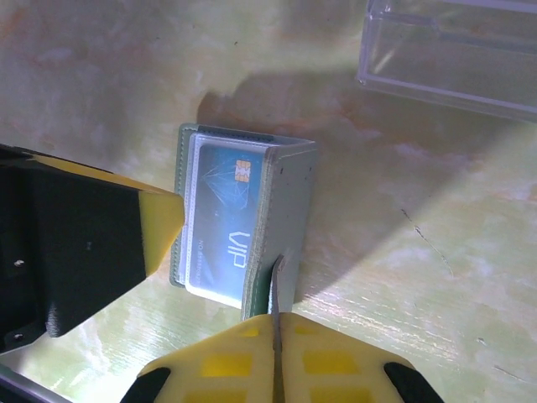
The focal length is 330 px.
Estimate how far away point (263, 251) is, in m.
0.13
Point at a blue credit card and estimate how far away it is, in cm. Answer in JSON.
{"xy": [224, 197], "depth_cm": 17.7}
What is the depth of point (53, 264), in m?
0.10
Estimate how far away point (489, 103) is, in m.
0.15
